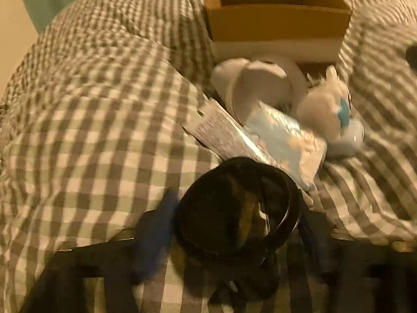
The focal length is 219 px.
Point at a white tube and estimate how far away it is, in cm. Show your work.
Location: (219, 131)
Edge pixels: (217, 156), (243, 130)
Apparent size = sqrt((243 - 217)^2 + (156 - 130)^2) = 37 px
Real size: about 2.9 cm
Distance from the camera = focal length * real size / apparent size = 219 * 2.9 / 37 = 17.2 cm
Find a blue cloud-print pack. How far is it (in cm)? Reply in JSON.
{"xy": [287, 142], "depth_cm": 17.7}
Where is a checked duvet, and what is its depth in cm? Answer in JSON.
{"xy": [92, 135], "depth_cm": 13.6}
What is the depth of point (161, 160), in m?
0.140
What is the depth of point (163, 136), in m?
0.151
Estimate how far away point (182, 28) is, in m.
0.384
